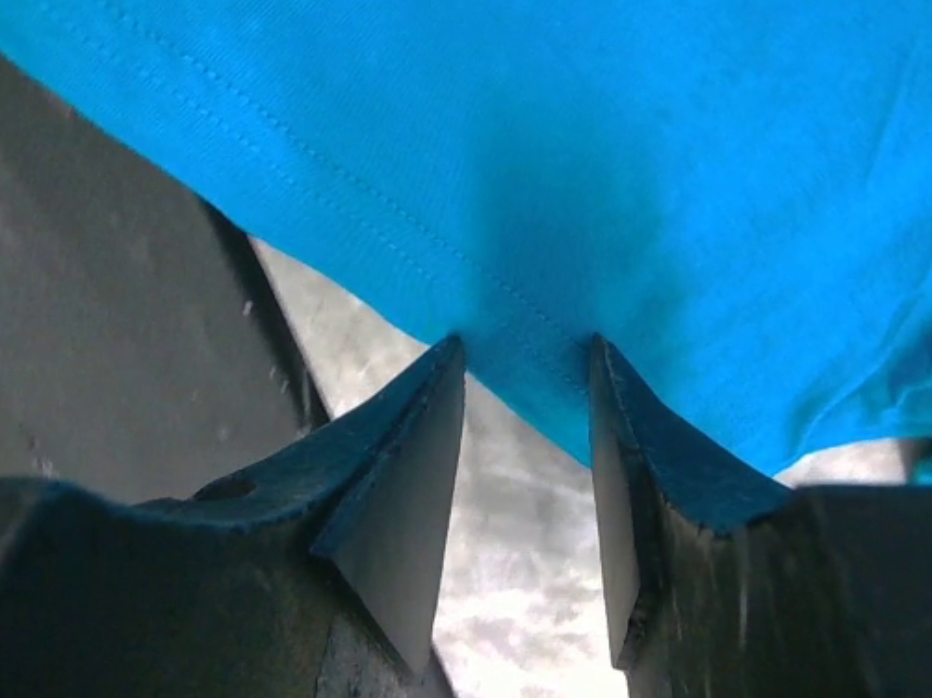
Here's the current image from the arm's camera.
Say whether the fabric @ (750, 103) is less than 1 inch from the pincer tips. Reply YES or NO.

NO.

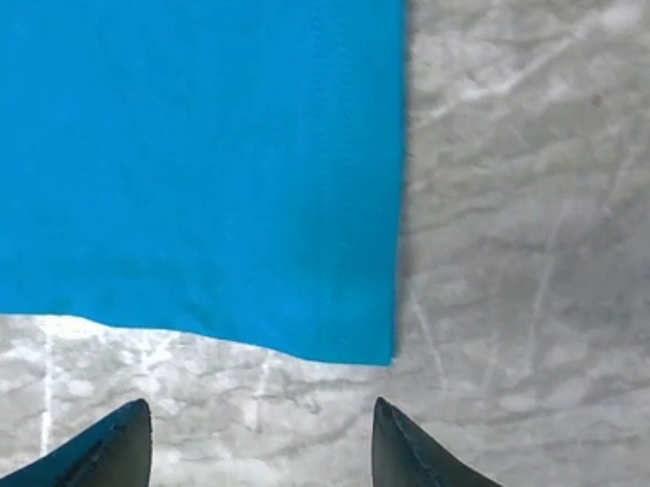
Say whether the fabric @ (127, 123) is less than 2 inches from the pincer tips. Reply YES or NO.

NO.

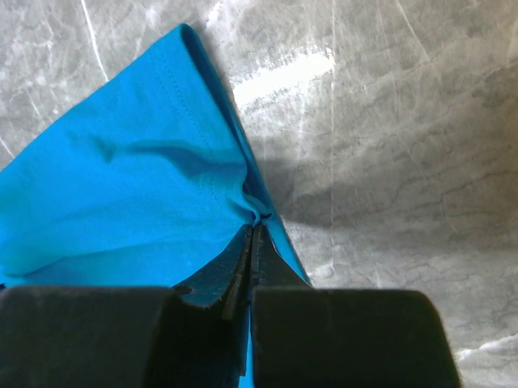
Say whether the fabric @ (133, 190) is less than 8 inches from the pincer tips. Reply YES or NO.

YES.

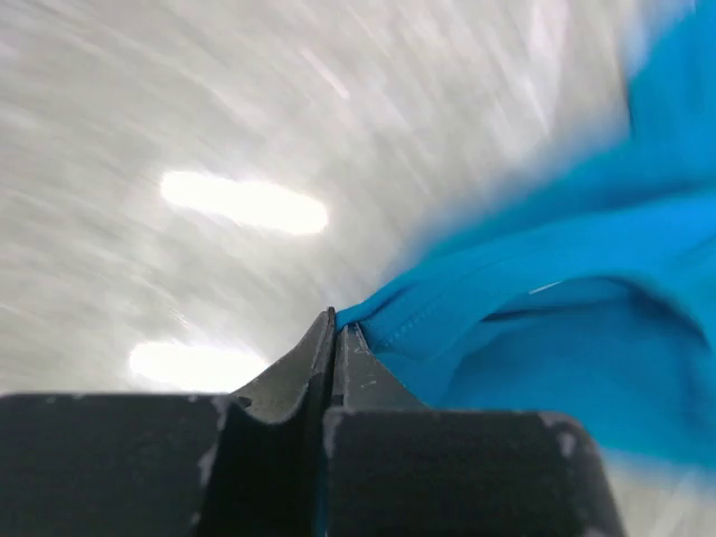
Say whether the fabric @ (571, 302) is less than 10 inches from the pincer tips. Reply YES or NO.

YES.

